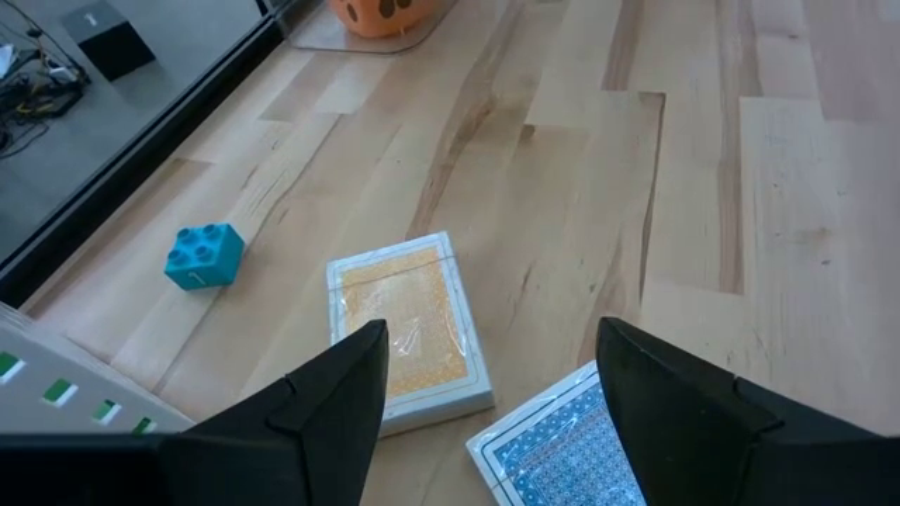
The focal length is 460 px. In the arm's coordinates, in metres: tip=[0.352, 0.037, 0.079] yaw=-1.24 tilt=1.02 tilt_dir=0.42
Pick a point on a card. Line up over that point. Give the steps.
Card: at (549, 454)
Going straight down, the gripper lands at: (515, 435)
Gap right in the picture ~ 0.011 m
Gap up in the picture ~ -0.007 m
Picture right, in the arm's axes = (cos(yaw), sin(yaw)) = (cos(-1.24), sin(-1.24)) = (0.325, -0.946)
Picture up, in the arm's axes = (-sin(yaw), cos(yaw)) = (0.946, 0.325)
Move = gap right * picture right + gap up * picture up = 0.011 * (0.325, -0.946) + (-0.007) * (0.946, 0.325) = (-0.003, -0.013) m
Target = tip + move = (0.352, 0.037) + (-0.003, -0.013) = (0.349, 0.024) m
Length of the move = sqrt((-0.003)**2 + (-0.013)**2) = 0.013 m
Lined up to begin with (within 0.02 m)? 0.013 < 0.02, so yes
